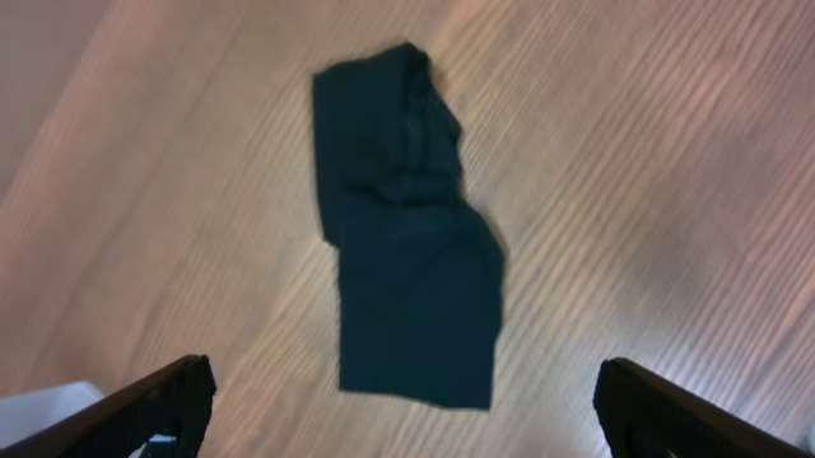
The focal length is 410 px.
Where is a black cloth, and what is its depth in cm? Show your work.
Location: (409, 234)
Edge pixels: (389, 50), (430, 402)
Apparent span = sqrt((430 - 389)^2 + (402 - 50)^2) = 354 px
Actual span: about 33.8 cm
Depth = focal length * actual span / apparent span = 410 * 33.8 / 354 = 39.1 cm
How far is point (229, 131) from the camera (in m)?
0.44
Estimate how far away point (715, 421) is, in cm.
6.2
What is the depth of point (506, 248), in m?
0.38
